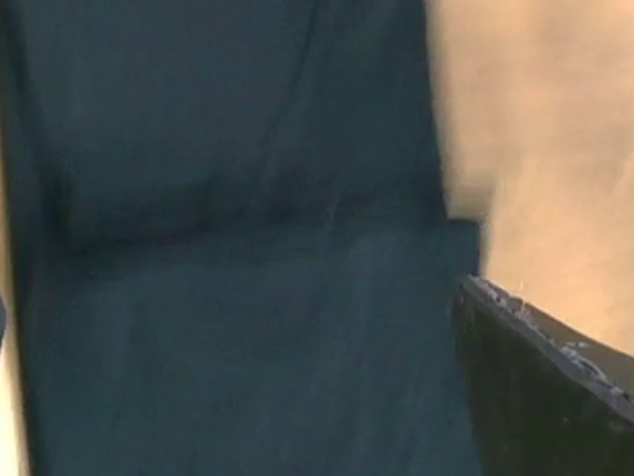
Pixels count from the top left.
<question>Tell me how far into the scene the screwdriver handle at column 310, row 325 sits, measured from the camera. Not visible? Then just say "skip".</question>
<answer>skip</answer>
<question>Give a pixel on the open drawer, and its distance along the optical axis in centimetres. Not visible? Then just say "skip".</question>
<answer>skip</answer>
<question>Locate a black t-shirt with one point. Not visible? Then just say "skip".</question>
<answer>column 225, row 219</answer>
